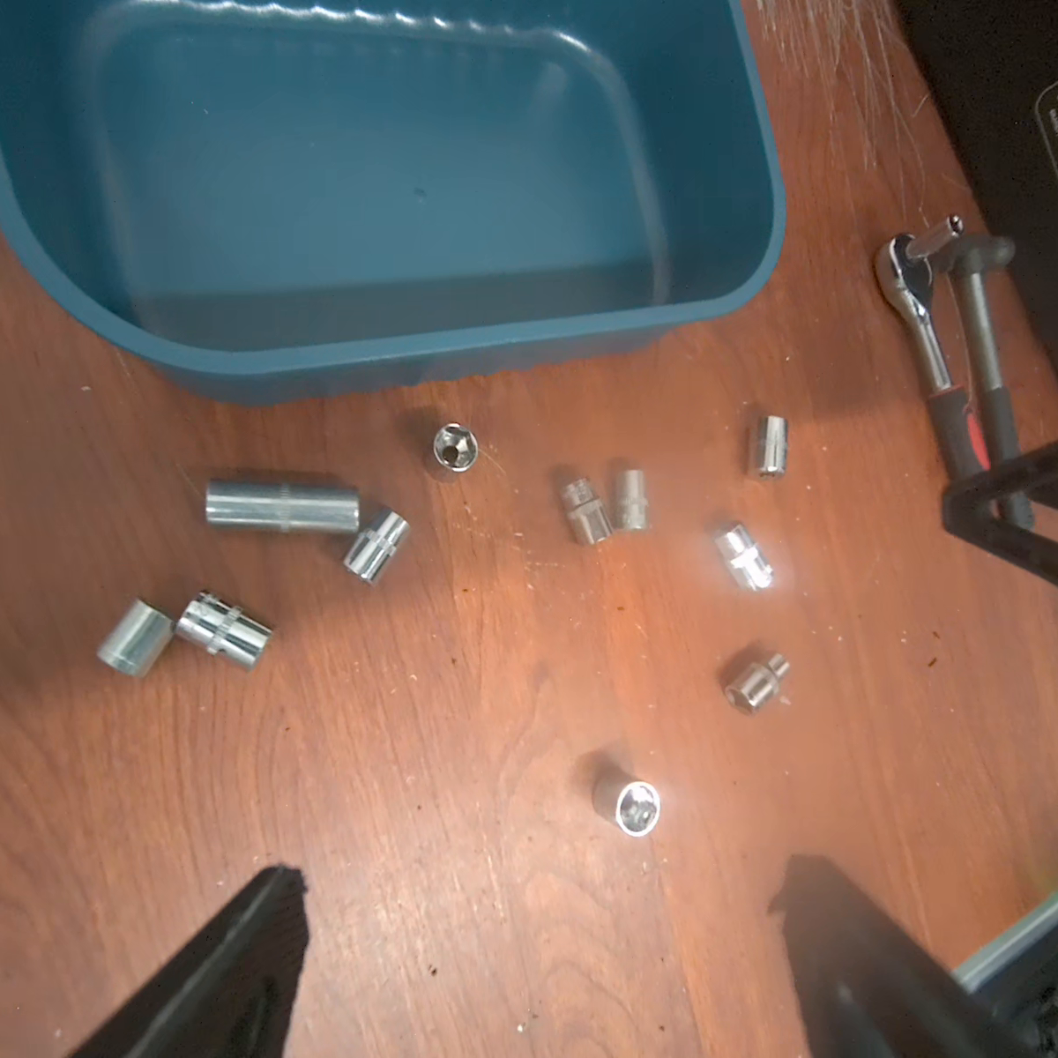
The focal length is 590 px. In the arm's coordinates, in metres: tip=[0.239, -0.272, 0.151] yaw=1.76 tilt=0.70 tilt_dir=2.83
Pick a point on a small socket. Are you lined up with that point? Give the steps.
Small socket: pixel (583, 504)
Spot straight below the gripper: (415, 728)
Gap right in the picture ≈ 0.063 m
Gap up in the picture ≈ 0.082 m
Picture right, in the arm's axes = (cos(yaw), sin(yaw)) = (cos(1.76), sin(1.76)) = (-0.188, 0.982)
Picture up, in the arm's axes = (-sin(yaw), cos(yaw)) = (-0.982, -0.188)
Move = gap right · picture right + gap up · picture up = 0.063 · (-0.188, 0.982) + 0.082 · (-0.982, -0.188) = (-0.092, 0.046) m
Goal = tip + move = (0.239, -0.272) + (-0.092, 0.046) = (0.147, -0.226) m
Length of the move = √((-0.092)² + 0.046²) = 0.103 m
Lined up (within 0.02 m)? 0.103 ≥ 0.02, so no
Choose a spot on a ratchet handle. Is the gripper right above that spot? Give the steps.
Ratchet handle: pixel (947, 406)
Spot straight below the gripper: (415, 728)
Gap right in the picture ≈ 0.287 m
Gap up in the picture ≈ 0.148 m
Picture right, in the arm's axes = (cos(yaw), sin(yaw)) = (cos(1.76), sin(1.76)) = (-0.188, 0.982)
Picture up, in the arm's axes = (-sin(yaw), cos(yaw)) = (-0.982, -0.188)
Move = gap right · picture right + gap up · picture up = 0.287 · (-0.188, 0.982) + 0.148 · (-0.982, -0.188) = (-0.199, 0.254) m
Goal = tip + move = (0.239, -0.272) + (-0.199, 0.254) = (0.040, -0.018) m
Length of the move = √((-0.199)² + 0.254²) = 0.323 m
Lined up (within 0.02 m)? 0.323 ≥ 0.02, so no
